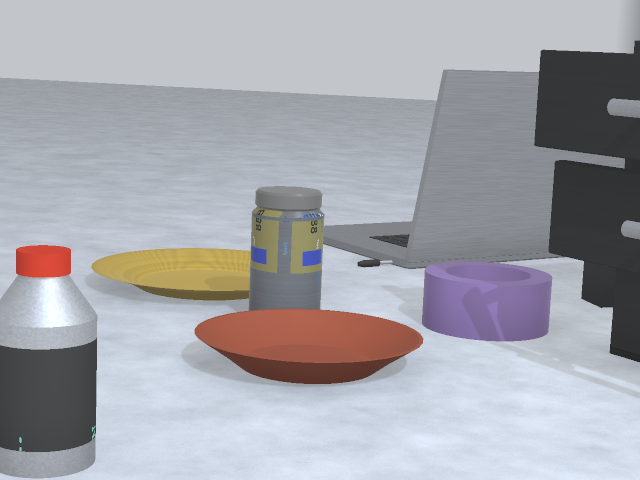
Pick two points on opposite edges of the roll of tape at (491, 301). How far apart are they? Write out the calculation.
Physical span ≈ 10.9 cm
Endpoints: (423, 297), (549, 305)
Span in pixels = √((549 − 423)² + (305 − 297)²) = 126 px
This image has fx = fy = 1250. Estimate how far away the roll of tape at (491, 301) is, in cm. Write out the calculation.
Depth = focal length × physical span ÷ span in pixels = 1250 × 10.9 ÷ 126 = 108.1 cm
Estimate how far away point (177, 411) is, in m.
0.82
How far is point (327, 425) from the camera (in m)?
0.80
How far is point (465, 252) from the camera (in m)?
1.40
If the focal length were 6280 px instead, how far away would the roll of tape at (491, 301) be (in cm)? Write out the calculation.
Depth = focal length × physical span ÷ span in pixels = 6280 × 10.9 ÷ 126 = 543.3 cm
